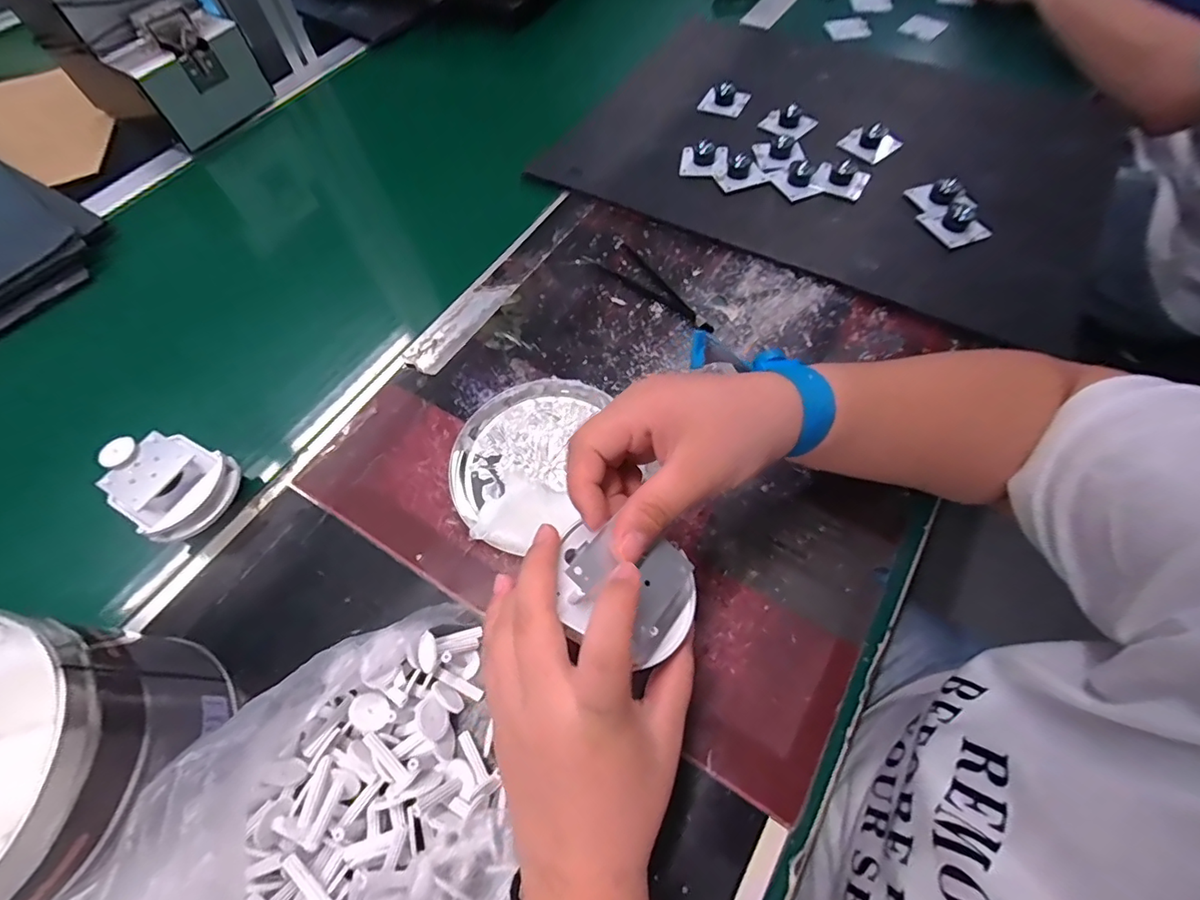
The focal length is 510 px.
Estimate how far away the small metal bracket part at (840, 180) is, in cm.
46.2
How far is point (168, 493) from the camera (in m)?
0.312
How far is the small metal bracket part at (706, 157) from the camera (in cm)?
48.0
